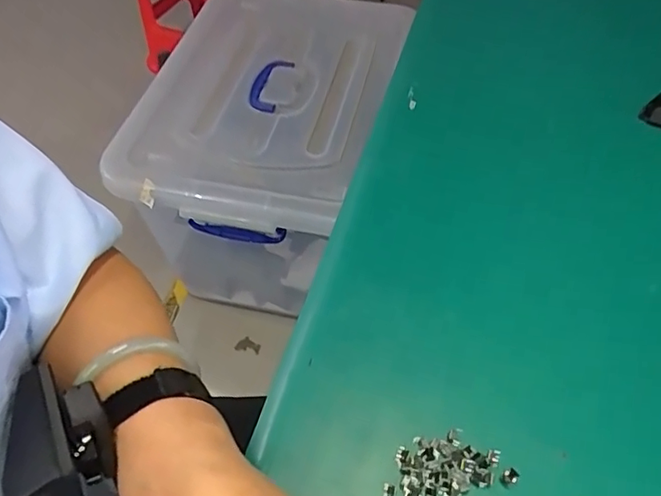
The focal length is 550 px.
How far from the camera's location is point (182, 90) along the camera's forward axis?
1104mm

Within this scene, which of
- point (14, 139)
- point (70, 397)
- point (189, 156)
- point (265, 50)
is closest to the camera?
point (70, 397)

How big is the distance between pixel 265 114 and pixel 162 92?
8.66 inches

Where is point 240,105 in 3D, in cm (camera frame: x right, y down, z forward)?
(-16.9, -26.8, 104.6)

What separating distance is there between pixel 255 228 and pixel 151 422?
0.626 meters

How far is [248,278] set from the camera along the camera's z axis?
1.133 metres

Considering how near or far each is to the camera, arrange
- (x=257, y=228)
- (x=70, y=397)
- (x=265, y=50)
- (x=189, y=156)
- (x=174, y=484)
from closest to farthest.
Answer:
(x=174, y=484), (x=70, y=397), (x=257, y=228), (x=189, y=156), (x=265, y=50)

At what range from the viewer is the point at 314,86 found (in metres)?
1.182

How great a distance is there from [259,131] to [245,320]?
0.406 m

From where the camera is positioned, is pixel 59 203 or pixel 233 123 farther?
pixel 233 123

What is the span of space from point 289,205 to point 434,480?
2.096ft

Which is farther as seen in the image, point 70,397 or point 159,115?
point 159,115

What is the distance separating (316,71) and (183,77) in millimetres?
281

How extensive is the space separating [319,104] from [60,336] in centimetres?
103.7

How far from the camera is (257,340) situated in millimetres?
1167

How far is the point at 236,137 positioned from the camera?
1024mm

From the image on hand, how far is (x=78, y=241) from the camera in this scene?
0.315 m

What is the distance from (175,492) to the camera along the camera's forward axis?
0.746 ft

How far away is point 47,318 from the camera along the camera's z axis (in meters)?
0.307

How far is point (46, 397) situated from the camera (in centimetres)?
25.9

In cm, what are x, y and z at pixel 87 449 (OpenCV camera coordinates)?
(-10.6, 8.8, 24.2)

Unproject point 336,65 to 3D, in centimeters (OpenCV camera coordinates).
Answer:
(1.4, -39.3, 119.2)

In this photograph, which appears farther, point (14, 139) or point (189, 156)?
point (189, 156)
